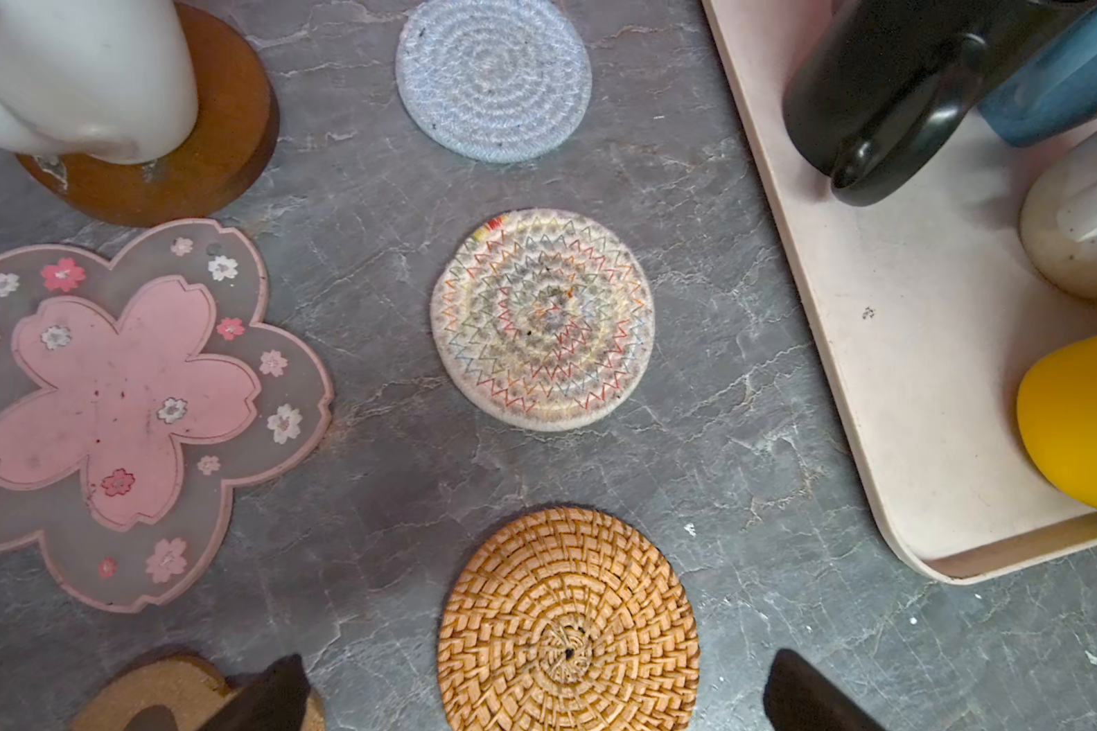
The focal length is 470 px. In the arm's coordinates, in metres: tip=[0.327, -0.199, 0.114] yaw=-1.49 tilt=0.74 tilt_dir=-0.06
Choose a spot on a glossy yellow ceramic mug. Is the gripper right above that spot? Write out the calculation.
Glossy yellow ceramic mug: pixel (1084, 420)
Going straight down, the gripper lands at: (501, 617)
Offset right in the image ≈ 0.261 m
Offset up in the image ≈ 0.075 m
Image right, in the arm's axes = (cos(yaw), sin(yaw)) = (cos(-1.49), sin(-1.49)) = (0.081, -0.997)
Image up, in the arm's axes = (-sin(yaw), cos(yaw)) = (0.997, 0.081)
Move = offset right * image right + offset up * image up = 0.261 * (0.081, -0.997) + 0.075 * (0.997, 0.081) = (0.096, -0.254) m
Goal = tip + move = (0.327, -0.199) + (0.096, -0.254) = (0.423, -0.453) m
Length of the move = sqrt(0.096^2 + (-0.254)^2) = 0.272 m
Lined up (within 0.02 m)? 0.272 >= 0.02, so no
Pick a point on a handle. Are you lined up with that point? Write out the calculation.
Handle: pixel (867, 177)
Going straight down, the gripper lands at: (501, 617)
Offset right in the image ≈ 0.165 m
Offset up in the image ≈ 0.178 m
Image right, in the arm's axes = (cos(yaw), sin(yaw)) = (cos(-1.49), sin(-1.49)) = (0.081, -0.997)
Image up, in the arm's axes = (-sin(yaw), cos(yaw)) = (0.997, 0.081)
Move = offset right * image right + offset up * image up = 0.165 * (0.081, -0.997) + 0.178 * (0.997, 0.081) = (0.191, -0.150) m
Goal = tip + move = (0.327, -0.199) + (0.191, -0.150) = (0.518, -0.349) m
Length of the move = sqrt(0.191^2 + (-0.150)^2) = 0.243 m
Lined up (within 0.02 m)? 0.243 >= 0.02, so no
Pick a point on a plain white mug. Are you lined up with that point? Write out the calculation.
Plain white mug: pixel (53, 76)
Going straight down, the gripper lands at: (501, 617)
Offset right in the image ≈ -0.152 m
Offset up in the image ≈ 0.166 m
Image right, in the arm's axes = (cos(yaw), sin(yaw)) = (cos(-1.49), sin(-1.49)) = (0.081, -0.997)
Image up, in the arm's axes = (-sin(yaw), cos(yaw)) = (0.997, 0.081)
Move = offset right * image right + offset up * image up = -0.152 * (0.081, -0.997) + 0.166 * (0.997, 0.081) = (0.153, 0.165) m
Goal = tip + move = (0.327, -0.199) + (0.153, 0.165) = (0.480, -0.034) m
Length of the move = sqrt(0.153^2 + 0.165^2) = 0.225 m
Lined up (within 0.02 m)? 0.225 >= 0.02, so no
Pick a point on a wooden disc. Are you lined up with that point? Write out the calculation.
Wooden disc: pixel (188, 183)
Going straight down, the gripper lands at: (501, 617)
Offset right in the image ≈ -0.142 m
Offset up in the image ≈ 0.173 m
Image right, in the arm's axes = (cos(yaw), sin(yaw)) = (cos(-1.49), sin(-1.49)) = (0.081, -0.997)
Image up, in the arm's axes = (-sin(yaw), cos(yaw)) = (0.997, 0.081)
Move = offset right * image right + offset up * image up = -0.142 * (0.081, -0.997) + 0.173 * (0.997, 0.081) = (0.161, 0.156) m
Goal = tip + move = (0.327, -0.199) + (0.161, 0.156) = (0.488, -0.043) m
Length of the move = sqrt(0.161^2 + 0.156^2) = 0.224 m
Lined up (within 0.02 m)? 0.224 >= 0.02, so no
